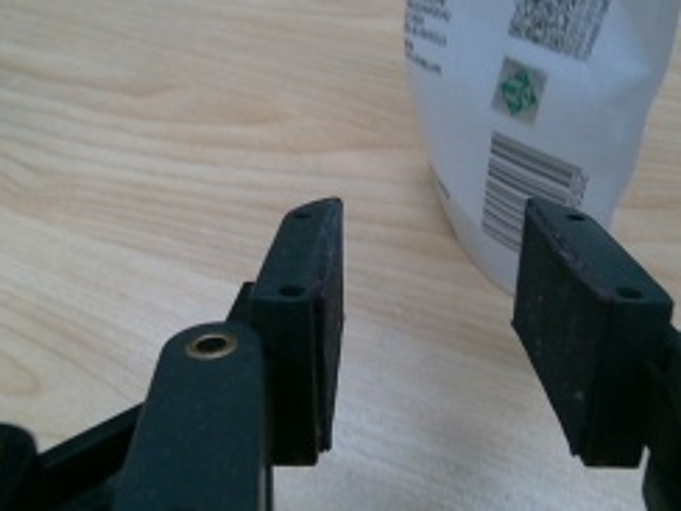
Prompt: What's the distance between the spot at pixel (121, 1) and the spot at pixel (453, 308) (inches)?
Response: 9.6 inches.

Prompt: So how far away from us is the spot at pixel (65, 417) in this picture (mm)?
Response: 146 millimeters.

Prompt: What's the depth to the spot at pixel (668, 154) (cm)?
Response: 21.4 centimeters.

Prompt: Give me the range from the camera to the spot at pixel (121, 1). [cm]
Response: 30.5 centimeters.

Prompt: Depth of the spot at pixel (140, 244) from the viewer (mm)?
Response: 185 millimeters.

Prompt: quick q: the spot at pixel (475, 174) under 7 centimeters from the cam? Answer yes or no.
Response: No.

